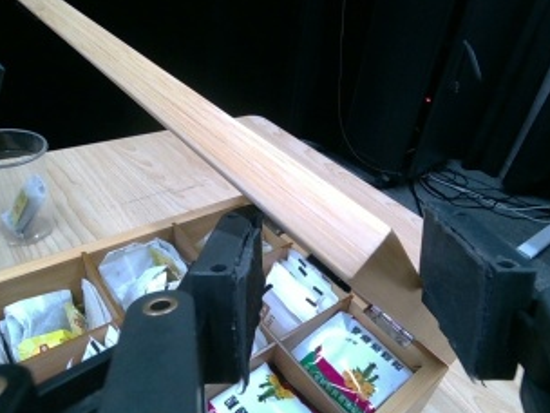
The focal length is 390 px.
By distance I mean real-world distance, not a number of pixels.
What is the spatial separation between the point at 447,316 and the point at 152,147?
55.2 cm

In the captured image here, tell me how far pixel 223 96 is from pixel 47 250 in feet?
3.254

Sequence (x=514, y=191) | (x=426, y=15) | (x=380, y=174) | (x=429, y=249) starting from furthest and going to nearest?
1. (x=514, y=191)
2. (x=380, y=174)
3. (x=426, y=15)
4. (x=429, y=249)

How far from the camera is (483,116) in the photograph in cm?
203.6

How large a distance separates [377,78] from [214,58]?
74.4 centimetres

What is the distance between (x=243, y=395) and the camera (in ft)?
0.741

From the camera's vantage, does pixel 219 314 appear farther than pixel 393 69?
No

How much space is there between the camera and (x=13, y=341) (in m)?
0.260

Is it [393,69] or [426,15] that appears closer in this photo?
[426,15]

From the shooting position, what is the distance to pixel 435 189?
196.4 centimetres

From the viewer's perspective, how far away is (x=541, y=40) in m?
1.713

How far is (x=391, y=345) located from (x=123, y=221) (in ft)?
1.019

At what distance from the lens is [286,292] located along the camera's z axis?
0.968 ft

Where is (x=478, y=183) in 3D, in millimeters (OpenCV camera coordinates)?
(1122, -125, 2076)

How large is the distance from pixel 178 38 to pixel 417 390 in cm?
107.1

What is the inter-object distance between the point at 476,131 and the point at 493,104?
0.172 metres

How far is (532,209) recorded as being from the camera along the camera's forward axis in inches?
74.52

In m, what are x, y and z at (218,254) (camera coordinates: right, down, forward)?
(-0.011, 0.009, 0.079)

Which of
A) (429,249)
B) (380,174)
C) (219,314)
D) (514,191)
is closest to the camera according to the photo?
(219,314)

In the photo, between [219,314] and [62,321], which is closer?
[219,314]

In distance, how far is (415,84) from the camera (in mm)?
1528

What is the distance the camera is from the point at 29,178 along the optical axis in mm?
370

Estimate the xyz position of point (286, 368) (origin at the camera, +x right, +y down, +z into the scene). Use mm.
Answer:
(8, 98, 239)
